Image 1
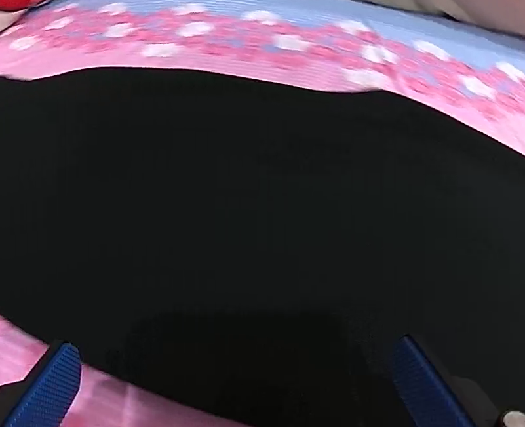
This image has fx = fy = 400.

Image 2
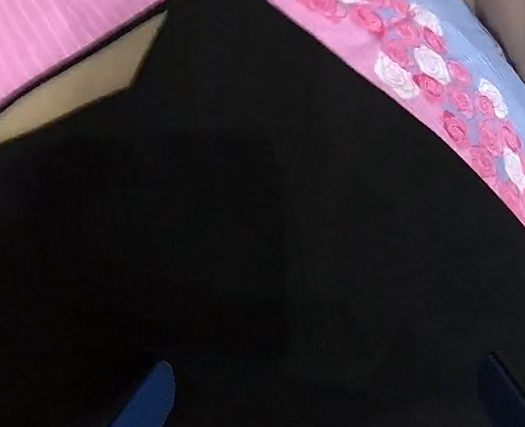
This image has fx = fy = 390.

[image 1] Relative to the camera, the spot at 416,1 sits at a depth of 41 cm.
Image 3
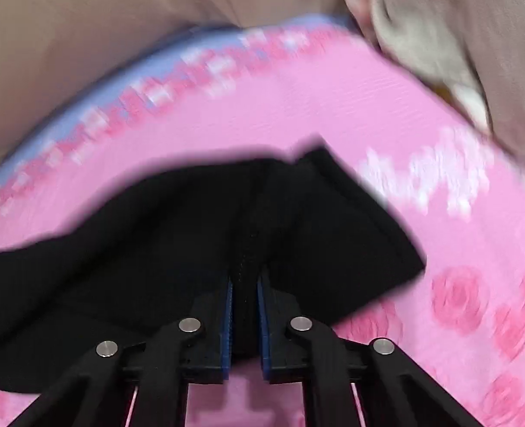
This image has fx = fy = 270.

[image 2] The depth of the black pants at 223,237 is 14 cm.
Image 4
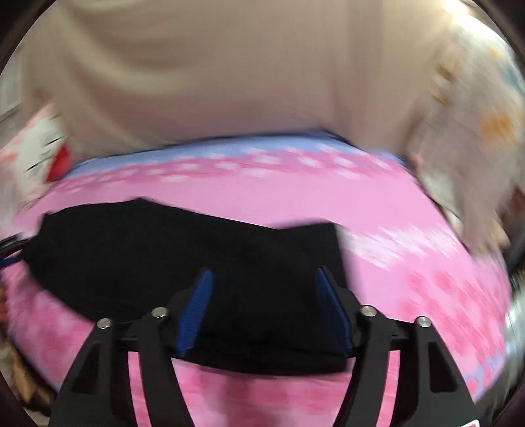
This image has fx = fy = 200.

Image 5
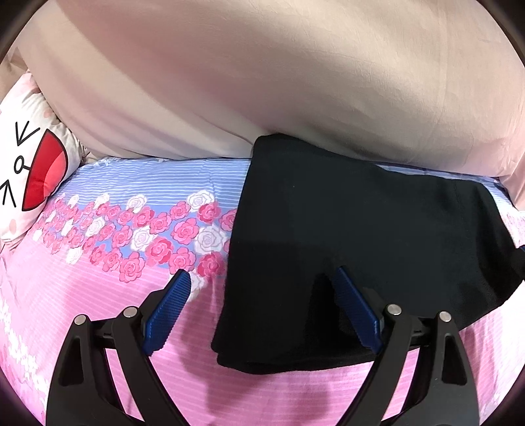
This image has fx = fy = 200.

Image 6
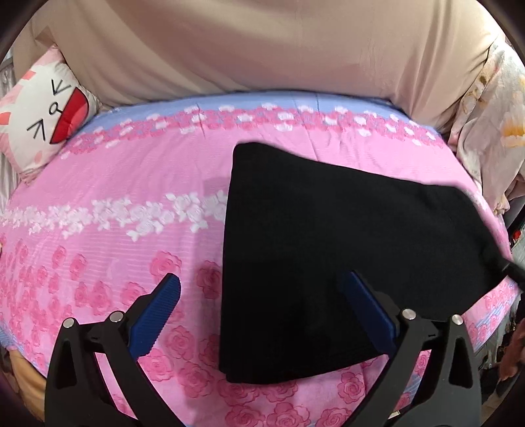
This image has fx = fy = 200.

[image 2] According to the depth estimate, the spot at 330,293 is 15 cm from the camera.
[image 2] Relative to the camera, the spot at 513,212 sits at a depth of 23 cm.
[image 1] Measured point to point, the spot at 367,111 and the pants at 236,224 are 12 cm apart.
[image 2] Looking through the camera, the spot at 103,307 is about 12 cm away.
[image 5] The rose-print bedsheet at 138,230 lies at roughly 21 cm from the camera.
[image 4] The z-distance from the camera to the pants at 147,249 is 23 cm.
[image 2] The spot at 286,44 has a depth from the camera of 19 cm.
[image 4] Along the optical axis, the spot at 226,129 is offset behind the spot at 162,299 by 30 cm.
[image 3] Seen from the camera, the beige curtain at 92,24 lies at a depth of 24 cm.
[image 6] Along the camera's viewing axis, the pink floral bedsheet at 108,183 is 25 cm out.
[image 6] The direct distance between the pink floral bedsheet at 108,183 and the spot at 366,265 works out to 37 cm.
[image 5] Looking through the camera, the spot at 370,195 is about 17 cm away.
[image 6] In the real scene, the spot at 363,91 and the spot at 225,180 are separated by 48 cm, point to point.
